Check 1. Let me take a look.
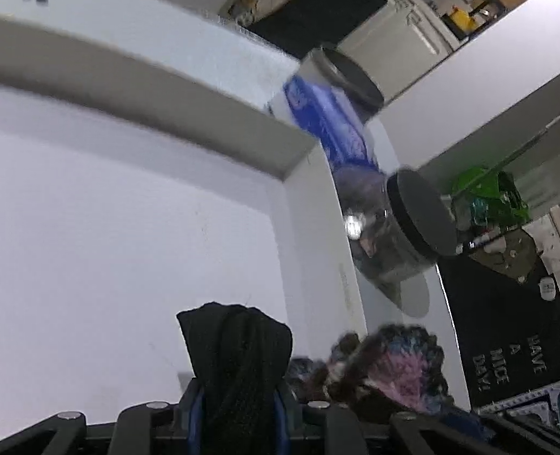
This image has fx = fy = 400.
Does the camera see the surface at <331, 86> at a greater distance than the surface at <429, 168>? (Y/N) N
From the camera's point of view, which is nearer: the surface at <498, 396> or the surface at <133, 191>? the surface at <133, 191>
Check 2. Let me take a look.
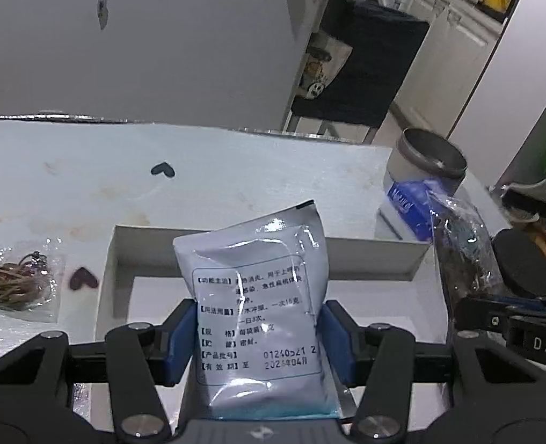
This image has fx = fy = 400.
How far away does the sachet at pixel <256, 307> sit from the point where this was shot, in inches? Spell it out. six inches
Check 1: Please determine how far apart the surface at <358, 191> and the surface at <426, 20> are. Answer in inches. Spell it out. seventy-six inches
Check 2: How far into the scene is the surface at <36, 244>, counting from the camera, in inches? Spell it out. thirteen inches
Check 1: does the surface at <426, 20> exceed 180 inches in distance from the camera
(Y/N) N
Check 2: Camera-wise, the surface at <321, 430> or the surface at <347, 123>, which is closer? the surface at <321, 430>
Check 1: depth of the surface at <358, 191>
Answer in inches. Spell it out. sixteen inches
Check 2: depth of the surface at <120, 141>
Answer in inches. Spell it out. nineteen inches
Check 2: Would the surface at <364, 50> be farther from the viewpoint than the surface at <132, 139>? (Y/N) Y
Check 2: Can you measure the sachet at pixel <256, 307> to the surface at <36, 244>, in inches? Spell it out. twelve inches
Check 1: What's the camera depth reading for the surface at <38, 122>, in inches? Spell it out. nine inches
